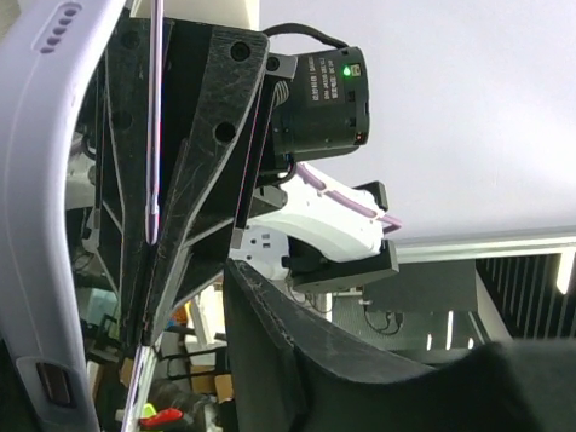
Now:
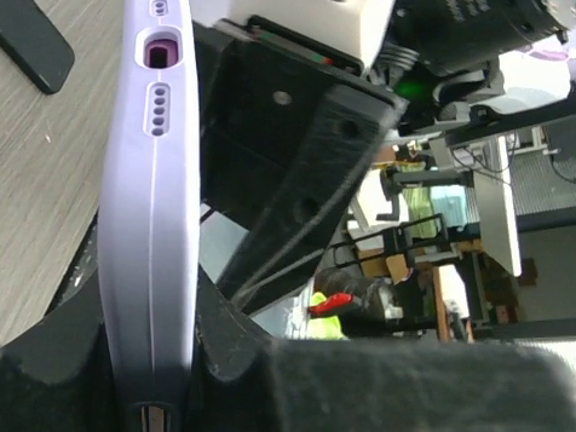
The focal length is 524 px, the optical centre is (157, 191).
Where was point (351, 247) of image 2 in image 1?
[185, 360]
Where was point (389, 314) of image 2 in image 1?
out of view
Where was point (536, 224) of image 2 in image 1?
hidden
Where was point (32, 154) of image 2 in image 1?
out of view
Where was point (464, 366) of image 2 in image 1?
on the gripper
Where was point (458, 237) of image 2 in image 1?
hidden
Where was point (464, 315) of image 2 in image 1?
out of view
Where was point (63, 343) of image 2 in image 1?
on the gripper
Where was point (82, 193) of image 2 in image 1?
out of view
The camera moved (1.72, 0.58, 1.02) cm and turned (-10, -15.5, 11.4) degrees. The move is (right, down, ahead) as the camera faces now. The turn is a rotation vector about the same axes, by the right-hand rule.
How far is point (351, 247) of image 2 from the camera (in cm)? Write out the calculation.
Match in image 1: (185, 360)
Lens distortion: small
Corrected for the turn = (185, 360) rotated by (10, 15.5, -11.4) degrees = (354, 247)
Disparity in x = 354 - 351 = 3 px, too small to triangulate
Estimated depth ≈ 442.7 cm
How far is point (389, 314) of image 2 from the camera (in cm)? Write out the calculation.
Match in image 1: out of view, so can't triangulate
Estimated depth ≈ 324.7 cm
